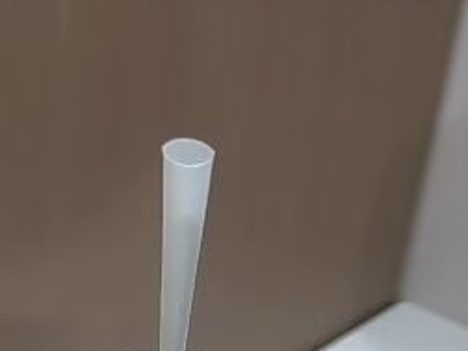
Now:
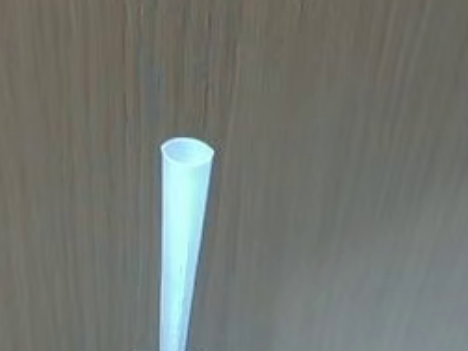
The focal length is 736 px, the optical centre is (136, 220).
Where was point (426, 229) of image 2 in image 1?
[48, 259]
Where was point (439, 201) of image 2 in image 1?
[54, 233]
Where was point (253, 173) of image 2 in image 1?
out of view
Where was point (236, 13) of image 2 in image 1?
out of view
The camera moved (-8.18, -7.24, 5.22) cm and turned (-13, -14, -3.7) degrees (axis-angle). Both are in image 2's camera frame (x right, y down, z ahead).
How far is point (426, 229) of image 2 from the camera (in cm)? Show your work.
In image 1: (48, 259)
Lens distortion: small
With the camera's turn undone = (48, 259) rotated by (13, 14, 3.7) degrees = (233, 90)
Shift in x = 233 - 426 = -193 px
Pixels from centre = 233 - 136 = 97 px
Depth = (focal length * move right - pixels from centre * move ahead) / shift = (736 * (-8.18) - 97 * 5.22) / (-193) = (-6020.48 - 506.34) / (-193) = -6526.82 / (-193) = 33.8 cm
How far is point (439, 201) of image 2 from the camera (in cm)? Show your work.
In image 1: (54, 233)
Lens distortion: small
With the camera's turn undone = (54, 233) rotated by (13, 14, 3.7) degrees = (240, 63)
Shift in x = 240 - 439 = -199 px
Pixels from centre = 240 - 136 = 104 px
Depth = (focal length * move right - pixels from centre * move ahead) / shift = (736 * (-8.18) - 104 * 5.22) / (-199) = (-6020.48 - 542.88) / (-199) = -6563.36 / (-199) = 33.0 cm
